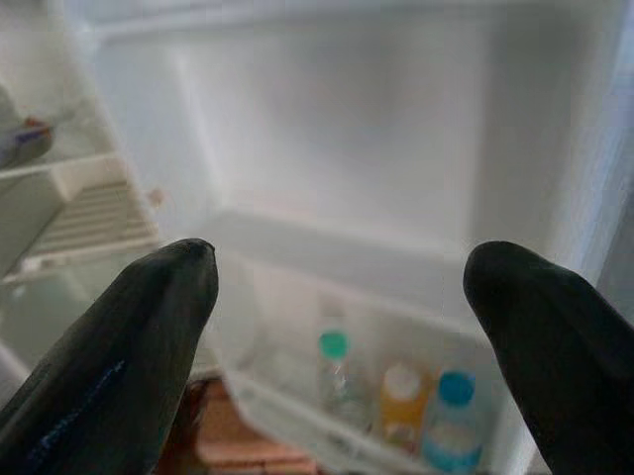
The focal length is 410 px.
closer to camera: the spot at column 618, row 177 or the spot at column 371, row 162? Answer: spot at column 618, row 177
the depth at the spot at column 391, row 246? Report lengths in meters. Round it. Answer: 0.35
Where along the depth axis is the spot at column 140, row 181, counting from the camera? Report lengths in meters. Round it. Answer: 0.38
